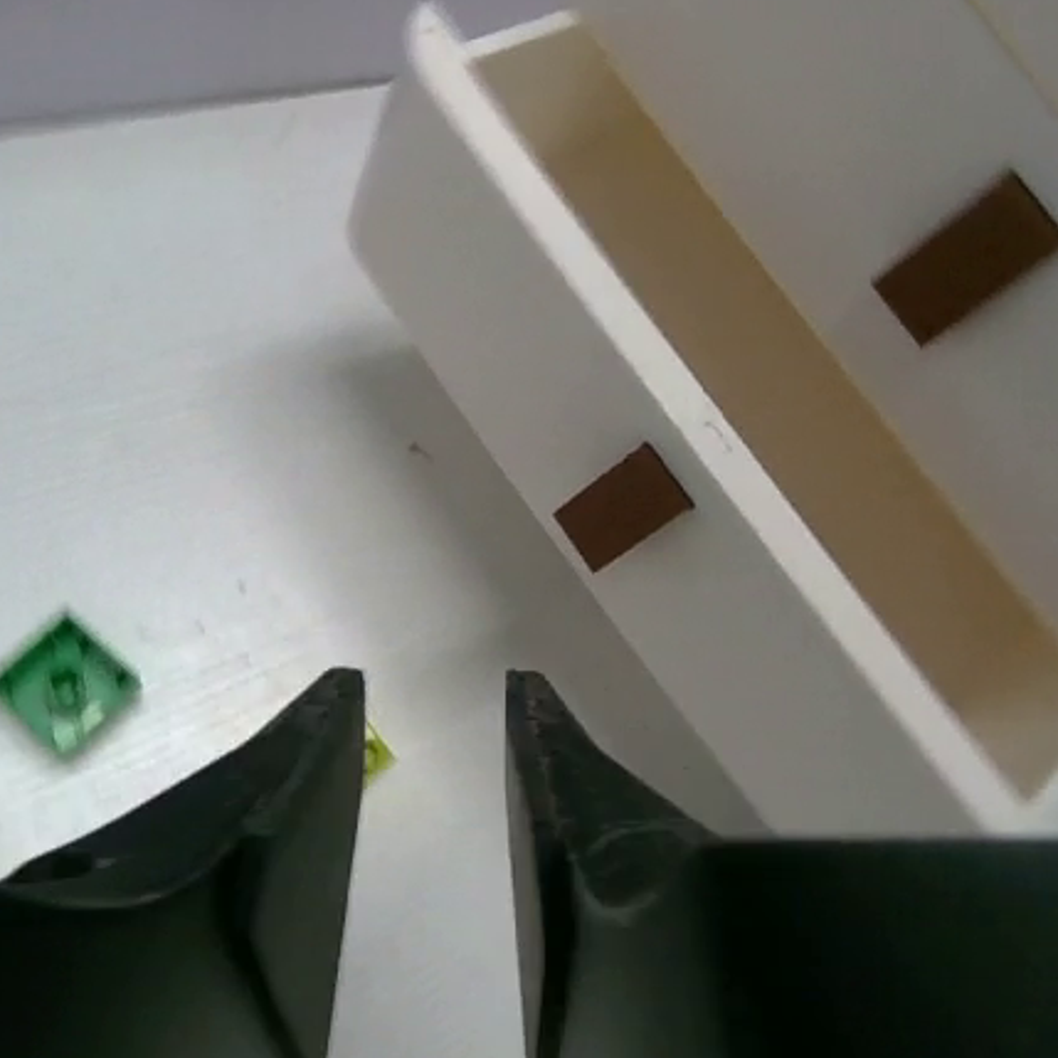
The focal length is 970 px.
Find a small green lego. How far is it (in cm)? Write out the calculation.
Position in the image: (67, 684)
Edges: (25, 646), (105, 726)
Size in the image = sqrt((105 - 25)^2 + (726 - 646)^2) = 113 px
Actual size: about 3.5 cm
Depth = focal length * actual size / size in the image = 970 * 3.5 / 113 = 30.0 cm
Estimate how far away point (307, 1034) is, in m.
0.10
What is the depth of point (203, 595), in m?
0.33
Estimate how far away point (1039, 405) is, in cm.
22.1
